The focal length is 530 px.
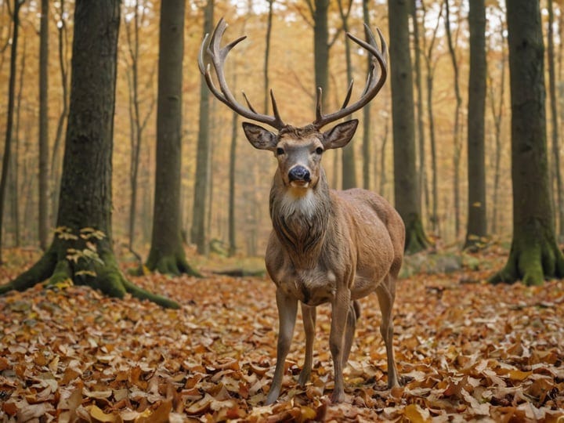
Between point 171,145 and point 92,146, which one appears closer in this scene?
point 92,146

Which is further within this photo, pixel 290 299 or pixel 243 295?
pixel 243 295

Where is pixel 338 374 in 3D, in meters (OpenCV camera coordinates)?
(0.42, 1.21, 3.93)

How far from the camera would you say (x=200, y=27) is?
2100 cm

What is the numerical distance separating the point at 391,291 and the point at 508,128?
99.3 ft

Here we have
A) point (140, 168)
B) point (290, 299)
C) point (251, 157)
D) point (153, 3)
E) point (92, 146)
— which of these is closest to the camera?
point (290, 299)

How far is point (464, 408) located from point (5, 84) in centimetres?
2473

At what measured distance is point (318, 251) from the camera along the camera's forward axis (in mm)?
3922

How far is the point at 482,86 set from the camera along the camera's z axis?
14445 millimetres

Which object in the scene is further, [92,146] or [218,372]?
[92,146]

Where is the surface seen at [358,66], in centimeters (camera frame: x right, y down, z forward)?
(394, -749, 2730)

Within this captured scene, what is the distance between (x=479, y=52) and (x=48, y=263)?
1195cm

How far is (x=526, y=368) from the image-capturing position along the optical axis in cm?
439

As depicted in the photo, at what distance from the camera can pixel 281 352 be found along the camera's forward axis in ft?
13.2

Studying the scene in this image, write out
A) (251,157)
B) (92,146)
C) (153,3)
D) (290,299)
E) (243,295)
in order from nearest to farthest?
(290,299) → (92,146) → (243,295) → (153,3) → (251,157)

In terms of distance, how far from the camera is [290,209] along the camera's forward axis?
3.96 m

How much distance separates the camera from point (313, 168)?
13.0 feet

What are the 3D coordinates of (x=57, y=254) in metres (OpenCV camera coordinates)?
(-3.15, 0.60, 7.42)

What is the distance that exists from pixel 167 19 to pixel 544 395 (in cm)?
1084

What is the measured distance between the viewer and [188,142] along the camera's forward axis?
30125 mm

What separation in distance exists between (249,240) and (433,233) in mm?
24828

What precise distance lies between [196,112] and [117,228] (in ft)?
33.7

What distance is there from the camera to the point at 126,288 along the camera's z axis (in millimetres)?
7703
